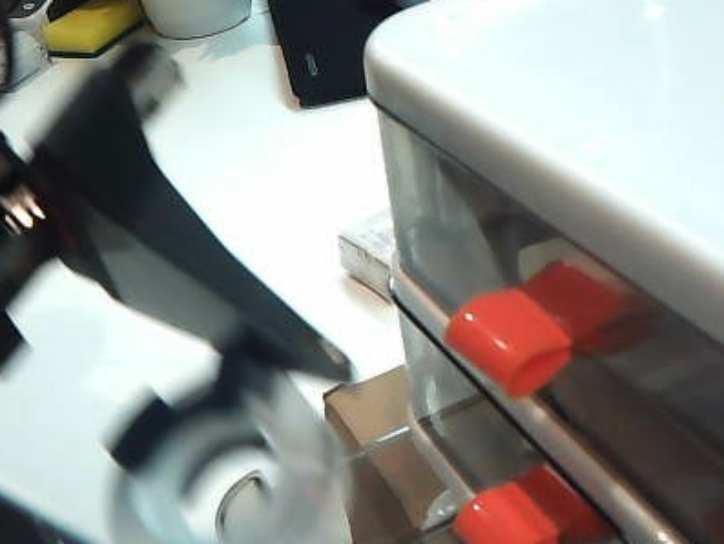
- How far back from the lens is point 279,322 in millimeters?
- about 175 mm
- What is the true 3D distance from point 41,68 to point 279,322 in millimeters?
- about 846 mm
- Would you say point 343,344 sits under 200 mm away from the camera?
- no
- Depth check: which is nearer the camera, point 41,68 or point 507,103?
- point 507,103
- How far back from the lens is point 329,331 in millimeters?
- about 480 mm
